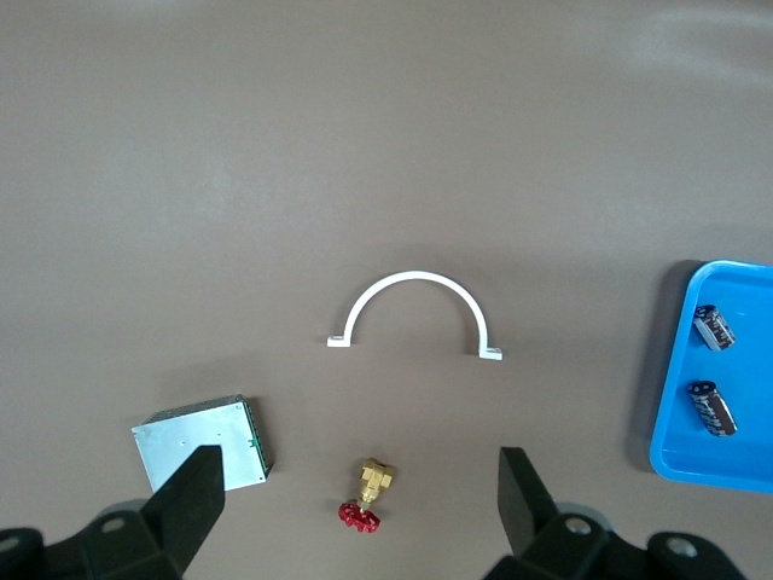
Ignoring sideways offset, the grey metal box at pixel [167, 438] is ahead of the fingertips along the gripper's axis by 34.7 cm.
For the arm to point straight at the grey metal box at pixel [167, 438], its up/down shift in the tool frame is 12.9 cm down.
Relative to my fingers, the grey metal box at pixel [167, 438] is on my left.
